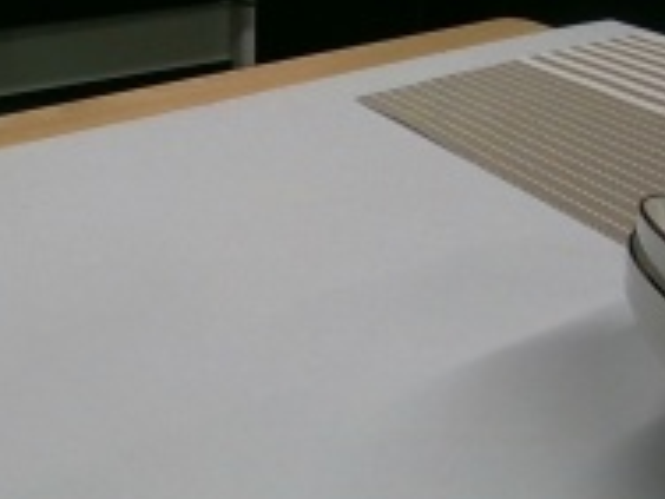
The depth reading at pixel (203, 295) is 31.7 centimetres.
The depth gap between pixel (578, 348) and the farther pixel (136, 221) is 5.8 centimetres.
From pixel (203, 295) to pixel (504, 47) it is 39.5 centimetres.
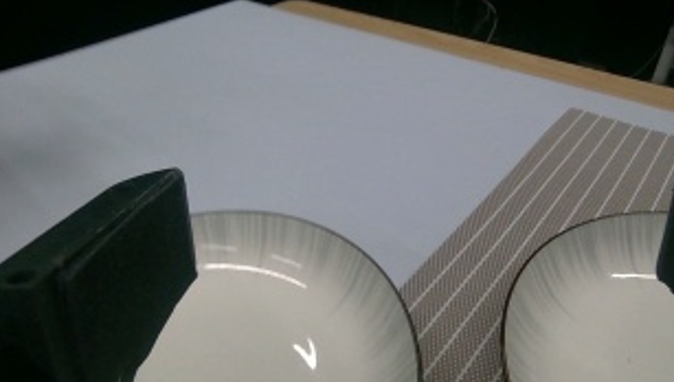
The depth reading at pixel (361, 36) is 53.6 centimetres.
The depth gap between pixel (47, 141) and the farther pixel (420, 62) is 8.7 centimetres.
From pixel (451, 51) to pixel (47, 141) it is 39.4 centimetres.
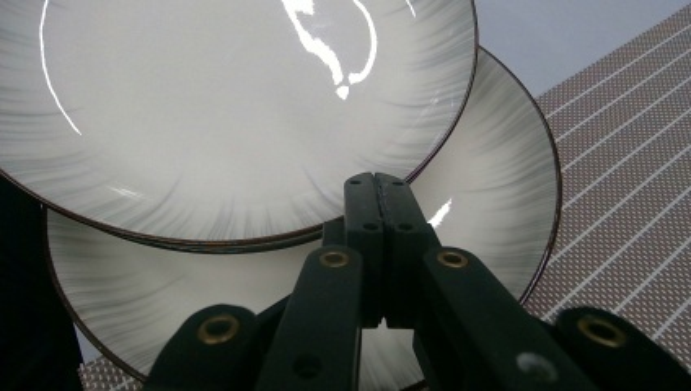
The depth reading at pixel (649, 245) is 14.1 centimetres.
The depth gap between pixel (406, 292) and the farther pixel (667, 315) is 4.8 centimetres.
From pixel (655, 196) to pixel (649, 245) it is 2.7 centimetres.
